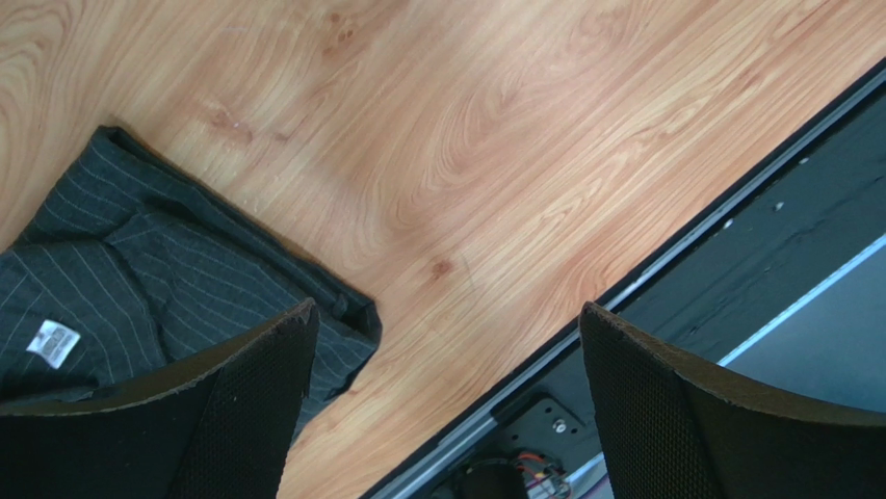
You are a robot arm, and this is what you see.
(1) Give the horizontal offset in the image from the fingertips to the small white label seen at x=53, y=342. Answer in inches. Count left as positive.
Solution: +10
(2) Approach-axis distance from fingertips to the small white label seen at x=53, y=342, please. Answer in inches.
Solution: 2
